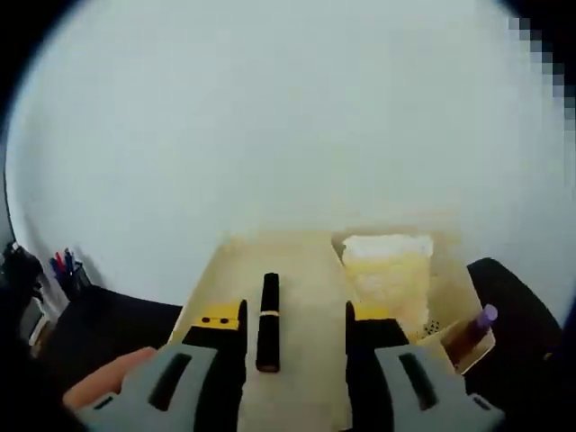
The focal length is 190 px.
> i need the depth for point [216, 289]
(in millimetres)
153 millimetres
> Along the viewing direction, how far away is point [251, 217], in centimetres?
23 centimetres
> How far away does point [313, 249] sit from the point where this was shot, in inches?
8 inches
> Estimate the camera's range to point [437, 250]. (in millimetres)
227 millimetres
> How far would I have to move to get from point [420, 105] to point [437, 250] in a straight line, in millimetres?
214 millimetres
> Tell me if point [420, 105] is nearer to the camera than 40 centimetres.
Yes
